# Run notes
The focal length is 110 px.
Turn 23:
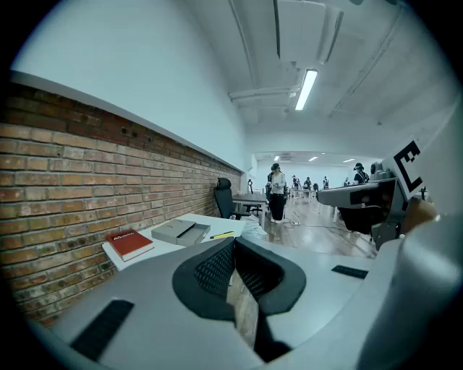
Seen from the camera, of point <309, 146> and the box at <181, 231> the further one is point <309, 146>.
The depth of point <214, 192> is 138 cm.
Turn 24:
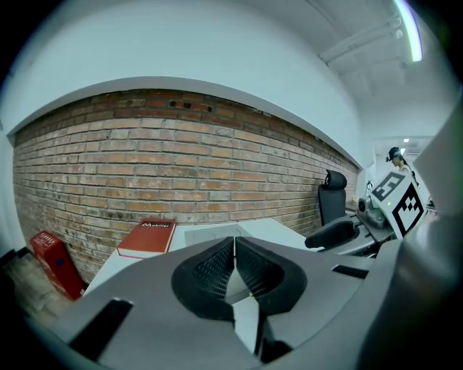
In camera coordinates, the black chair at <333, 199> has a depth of 73 cm.
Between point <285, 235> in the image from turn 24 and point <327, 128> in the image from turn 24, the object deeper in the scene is point <327, 128> in the image from turn 24.
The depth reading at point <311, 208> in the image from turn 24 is 88 cm.
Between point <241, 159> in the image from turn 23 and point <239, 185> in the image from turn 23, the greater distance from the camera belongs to point <239, 185> in the image from turn 23.
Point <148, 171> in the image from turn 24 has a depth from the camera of 43 cm.
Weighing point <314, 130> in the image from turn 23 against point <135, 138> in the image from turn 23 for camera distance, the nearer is point <135, 138> in the image from turn 23.
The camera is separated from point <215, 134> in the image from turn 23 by 134 cm.
